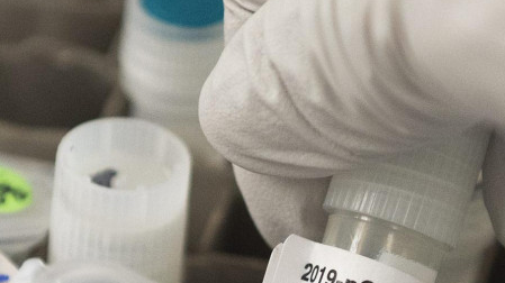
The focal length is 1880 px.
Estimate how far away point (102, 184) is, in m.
0.180
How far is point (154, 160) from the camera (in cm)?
18.6
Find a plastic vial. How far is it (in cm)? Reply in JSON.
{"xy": [395, 237], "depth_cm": 15.9}
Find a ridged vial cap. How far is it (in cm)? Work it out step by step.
Location: (416, 186)
Opposite edges: (325, 207), (478, 173)
Span in pixels = √((478 - 325)² + (207 - 173)²) = 157 px
Real span ≈ 1.3 cm
Distance = focal length × real span / span in pixels = 1880 × 1.3 / 157 = 15.6 cm
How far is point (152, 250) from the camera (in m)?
0.180
